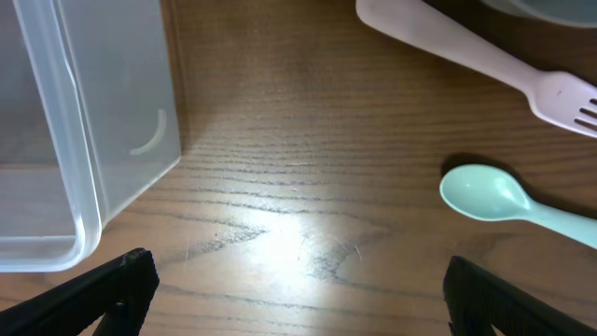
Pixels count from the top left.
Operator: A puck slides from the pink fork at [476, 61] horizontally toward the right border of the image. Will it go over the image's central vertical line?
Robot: No.
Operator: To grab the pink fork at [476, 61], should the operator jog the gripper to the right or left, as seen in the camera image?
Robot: Right.
